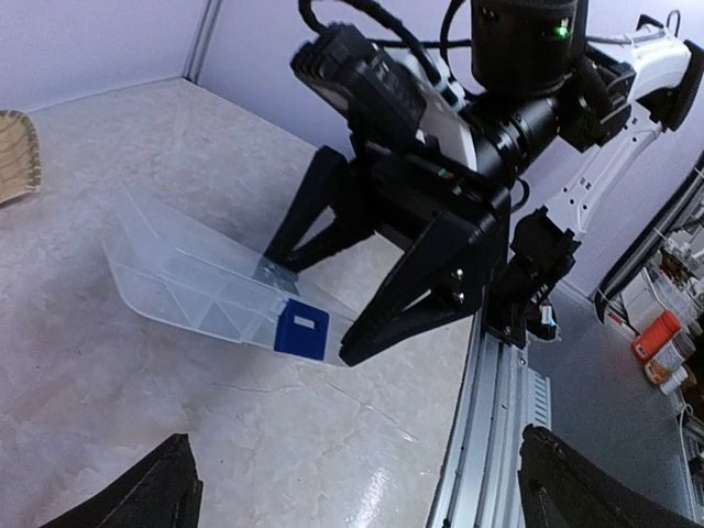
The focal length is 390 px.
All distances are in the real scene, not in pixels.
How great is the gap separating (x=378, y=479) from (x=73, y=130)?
1.887 feet

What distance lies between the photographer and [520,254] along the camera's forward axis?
49.4cm

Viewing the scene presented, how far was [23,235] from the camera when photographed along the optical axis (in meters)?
0.282

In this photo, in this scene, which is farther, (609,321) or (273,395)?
(609,321)

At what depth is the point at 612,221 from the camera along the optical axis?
63.5cm

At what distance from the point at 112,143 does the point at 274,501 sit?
48.2 cm

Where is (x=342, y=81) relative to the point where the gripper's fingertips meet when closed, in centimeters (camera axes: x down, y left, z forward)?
(-11.1, 0.5, 2.5)

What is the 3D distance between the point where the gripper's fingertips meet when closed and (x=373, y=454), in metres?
0.222

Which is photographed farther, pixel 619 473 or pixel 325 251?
pixel 619 473

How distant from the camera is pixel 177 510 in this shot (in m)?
0.080

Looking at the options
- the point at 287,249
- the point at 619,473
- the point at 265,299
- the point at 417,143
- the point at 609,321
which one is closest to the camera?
the point at 265,299

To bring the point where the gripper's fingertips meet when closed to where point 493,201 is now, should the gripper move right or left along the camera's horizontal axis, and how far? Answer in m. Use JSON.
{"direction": "right", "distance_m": 0.059}

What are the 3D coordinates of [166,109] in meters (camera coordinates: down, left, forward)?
(-0.267, 0.321, 0.579)

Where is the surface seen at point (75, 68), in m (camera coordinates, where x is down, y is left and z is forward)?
(-0.330, 0.468, 0.478)

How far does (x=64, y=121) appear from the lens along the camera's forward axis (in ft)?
1.426

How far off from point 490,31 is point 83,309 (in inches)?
13.66

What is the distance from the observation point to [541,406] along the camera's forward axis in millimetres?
409

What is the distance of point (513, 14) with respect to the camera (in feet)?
0.478

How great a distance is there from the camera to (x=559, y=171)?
0.623 metres

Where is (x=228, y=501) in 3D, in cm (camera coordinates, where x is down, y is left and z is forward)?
(15.7, 8.3, 21.7)

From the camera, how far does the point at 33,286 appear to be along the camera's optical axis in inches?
10.05

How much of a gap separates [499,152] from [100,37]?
2.218ft

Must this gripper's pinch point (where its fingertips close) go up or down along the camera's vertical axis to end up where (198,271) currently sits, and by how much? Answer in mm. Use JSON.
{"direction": "up", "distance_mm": 49}

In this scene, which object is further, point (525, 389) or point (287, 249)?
point (525, 389)

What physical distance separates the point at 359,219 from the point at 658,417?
2.177 ft

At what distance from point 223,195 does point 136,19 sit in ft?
1.419

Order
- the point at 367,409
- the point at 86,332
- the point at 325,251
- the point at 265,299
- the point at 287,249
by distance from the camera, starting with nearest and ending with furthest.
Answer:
1. the point at 265,299
2. the point at 287,249
3. the point at 325,251
4. the point at 86,332
5. the point at 367,409
